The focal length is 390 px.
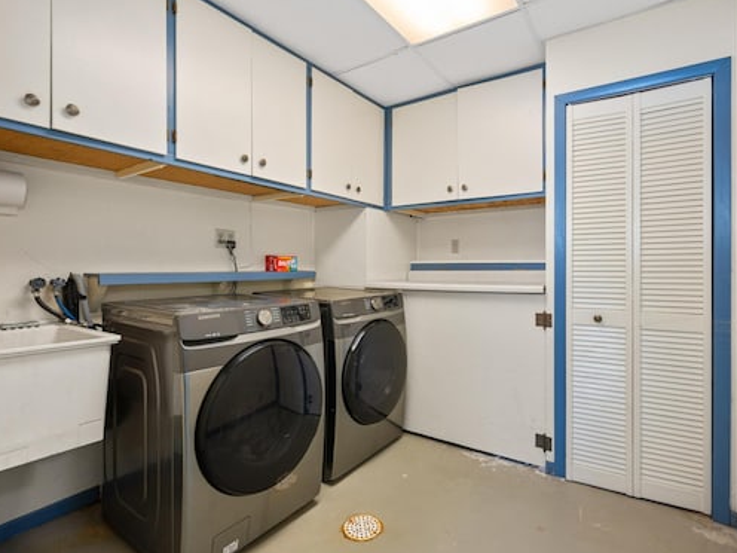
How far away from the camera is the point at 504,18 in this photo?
1.88 m

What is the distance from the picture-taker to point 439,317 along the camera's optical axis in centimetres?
249

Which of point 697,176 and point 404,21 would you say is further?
point 404,21

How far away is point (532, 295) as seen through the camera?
213 cm

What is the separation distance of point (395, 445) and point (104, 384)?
68.0 inches

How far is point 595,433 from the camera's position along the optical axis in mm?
1938

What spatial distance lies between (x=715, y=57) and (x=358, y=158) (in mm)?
1888

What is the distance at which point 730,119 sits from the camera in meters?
1.62

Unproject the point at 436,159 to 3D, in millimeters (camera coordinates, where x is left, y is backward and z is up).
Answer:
(-470, -2647, 800)

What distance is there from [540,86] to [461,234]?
1.11 meters

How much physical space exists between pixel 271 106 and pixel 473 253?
1700mm

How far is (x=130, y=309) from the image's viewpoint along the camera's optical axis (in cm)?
158

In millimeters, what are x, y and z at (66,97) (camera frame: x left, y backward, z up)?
(1033, -1388, 614)

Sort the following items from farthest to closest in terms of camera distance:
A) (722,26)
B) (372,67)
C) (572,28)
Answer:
(372,67)
(572,28)
(722,26)

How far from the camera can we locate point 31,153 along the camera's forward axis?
5.35 feet

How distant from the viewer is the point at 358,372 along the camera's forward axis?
2122mm

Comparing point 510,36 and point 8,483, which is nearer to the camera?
point 8,483

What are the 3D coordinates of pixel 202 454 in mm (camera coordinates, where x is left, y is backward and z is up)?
(567, -1361, -613)

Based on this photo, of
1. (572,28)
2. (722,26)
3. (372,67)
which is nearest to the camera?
(722,26)

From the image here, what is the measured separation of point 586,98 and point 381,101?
4.54ft

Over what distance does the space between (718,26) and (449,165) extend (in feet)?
4.65

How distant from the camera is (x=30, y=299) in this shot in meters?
1.67

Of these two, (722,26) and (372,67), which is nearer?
(722,26)
